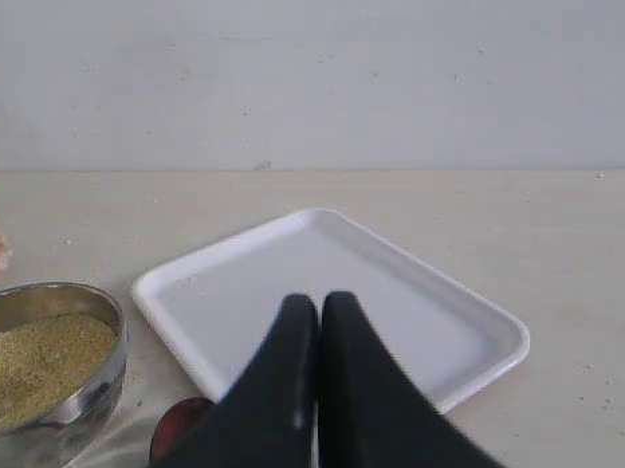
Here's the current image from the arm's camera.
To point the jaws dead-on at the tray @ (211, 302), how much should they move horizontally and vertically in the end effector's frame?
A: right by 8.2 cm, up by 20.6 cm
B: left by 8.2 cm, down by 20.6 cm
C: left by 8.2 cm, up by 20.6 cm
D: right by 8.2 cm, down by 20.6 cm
B: left by 8.2 cm, down by 20.6 cm

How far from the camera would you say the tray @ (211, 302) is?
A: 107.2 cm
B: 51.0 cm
B: 51.0 cm

